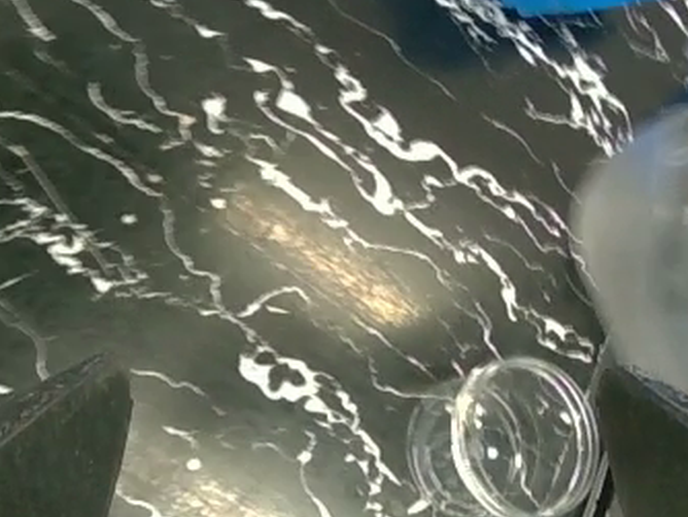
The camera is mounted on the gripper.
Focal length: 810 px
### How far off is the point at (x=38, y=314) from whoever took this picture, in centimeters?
roughly 37.9 cm

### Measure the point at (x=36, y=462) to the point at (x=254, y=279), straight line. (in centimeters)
roughly 32.0 cm

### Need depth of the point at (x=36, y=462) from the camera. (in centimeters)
roughly 11.1 cm

